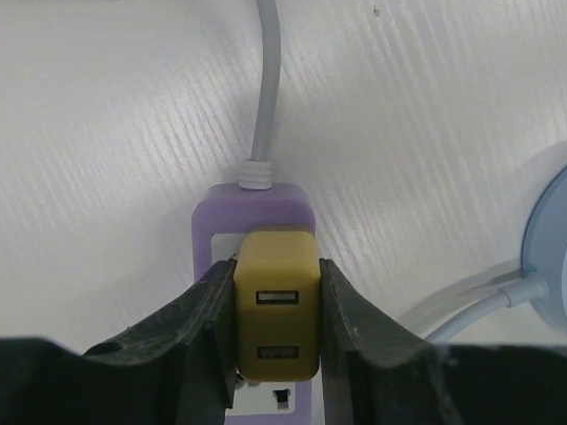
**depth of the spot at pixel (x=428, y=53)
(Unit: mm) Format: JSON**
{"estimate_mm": 179}

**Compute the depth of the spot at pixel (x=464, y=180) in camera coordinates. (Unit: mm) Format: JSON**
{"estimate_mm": 191}

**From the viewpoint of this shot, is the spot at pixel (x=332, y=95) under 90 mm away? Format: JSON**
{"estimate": false}

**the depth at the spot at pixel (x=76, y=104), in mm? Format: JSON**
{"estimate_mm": 178}

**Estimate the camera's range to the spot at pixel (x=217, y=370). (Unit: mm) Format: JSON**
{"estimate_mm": 91}

